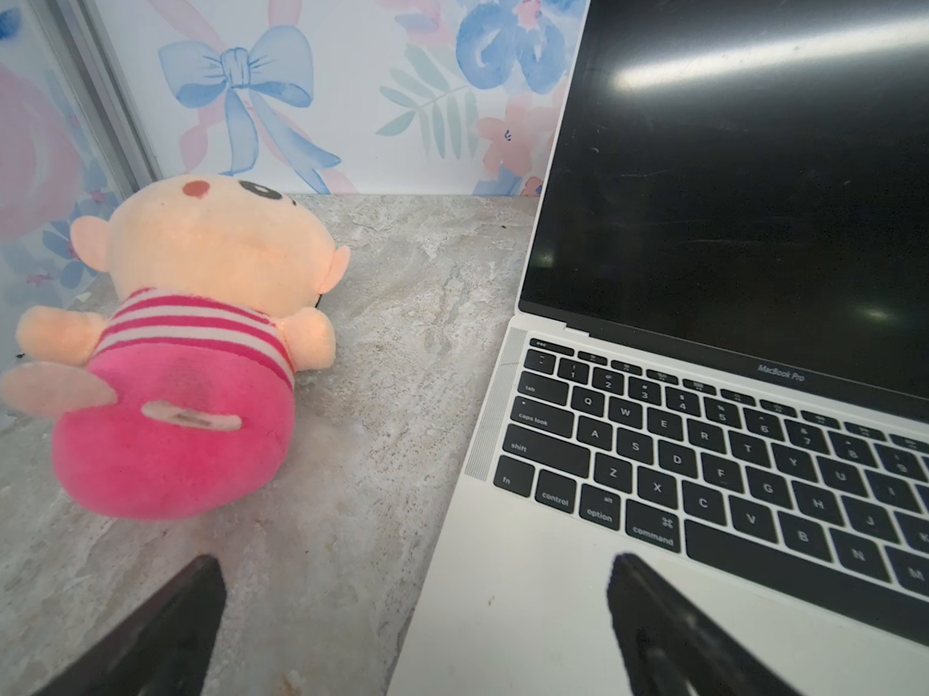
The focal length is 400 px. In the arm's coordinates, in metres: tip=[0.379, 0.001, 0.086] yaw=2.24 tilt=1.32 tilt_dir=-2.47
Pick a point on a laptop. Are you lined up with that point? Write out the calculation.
Laptop: at (742, 414)
Where the gripper would land, going straight down: (421, 657)
Offset right in the picture ≈ 0.169 m
Offset up in the picture ≈ 0.098 m
Picture right, in the arm's axes = (cos(yaw), sin(yaw)) = (cos(2.24), sin(2.24)) = (-0.620, 0.784)
Picture up, in the arm's axes = (-sin(yaw), cos(yaw)) = (-0.784, -0.620)
Move = offset right × picture right + offset up × picture up = 0.169 × (-0.620, 0.784) + 0.098 × (-0.784, -0.620) = (-0.182, 0.072) m
Goal = tip + move = (0.379, 0.001) + (-0.182, 0.072) = (0.197, 0.073) m
Distance to move = √((-0.182)² + 0.072²) = 0.196 m
Lined up (within 0.02 m)? 0.196 ≥ 0.02, so no
